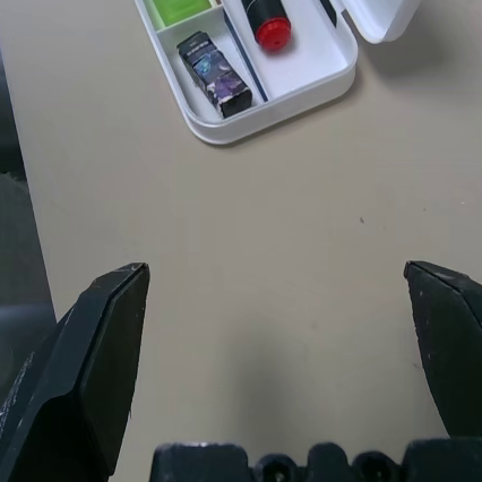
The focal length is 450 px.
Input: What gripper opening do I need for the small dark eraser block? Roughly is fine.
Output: 2 centimeters
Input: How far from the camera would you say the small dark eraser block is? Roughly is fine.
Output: 21 centimeters
